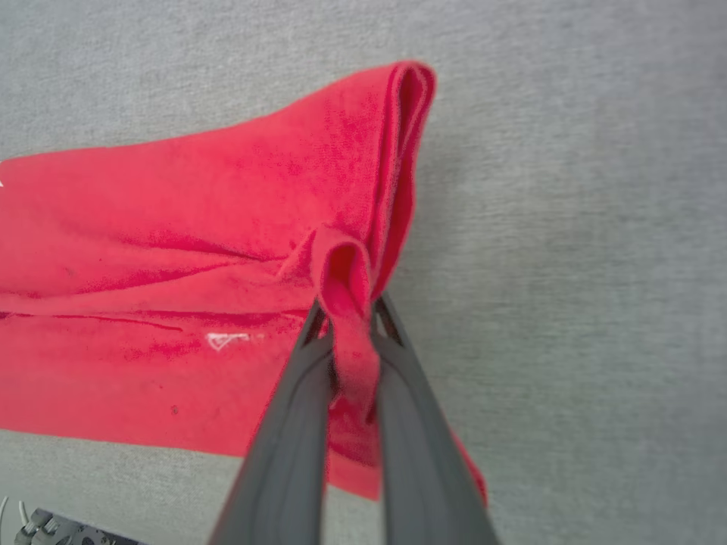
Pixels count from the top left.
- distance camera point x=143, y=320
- 16.2 centimeters.
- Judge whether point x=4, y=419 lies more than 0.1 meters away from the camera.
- Yes.
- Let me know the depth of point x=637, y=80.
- 12.3 centimeters.
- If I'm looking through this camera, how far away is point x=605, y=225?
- 12.5 centimeters.
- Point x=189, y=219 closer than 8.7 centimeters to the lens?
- No.
